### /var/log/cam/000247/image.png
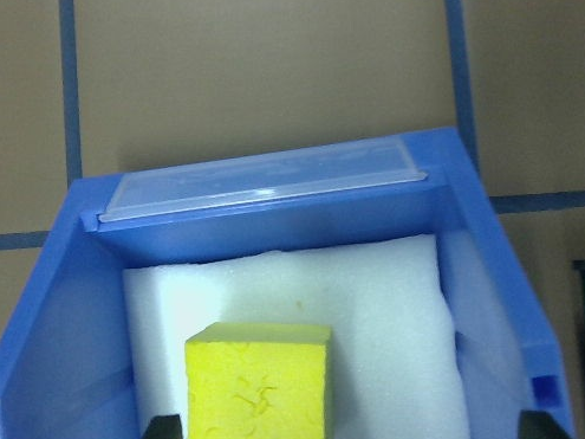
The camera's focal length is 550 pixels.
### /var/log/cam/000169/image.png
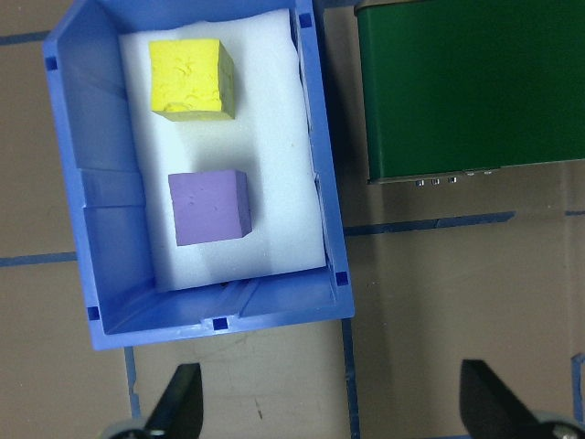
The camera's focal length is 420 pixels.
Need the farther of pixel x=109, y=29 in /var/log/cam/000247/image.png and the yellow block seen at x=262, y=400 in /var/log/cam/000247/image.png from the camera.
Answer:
pixel x=109, y=29 in /var/log/cam/000247/image.png
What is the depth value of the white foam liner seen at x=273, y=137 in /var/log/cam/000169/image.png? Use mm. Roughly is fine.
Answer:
411
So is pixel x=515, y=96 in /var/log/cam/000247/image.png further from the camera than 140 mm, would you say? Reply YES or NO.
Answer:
YES
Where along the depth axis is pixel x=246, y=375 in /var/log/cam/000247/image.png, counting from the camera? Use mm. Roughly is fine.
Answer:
227
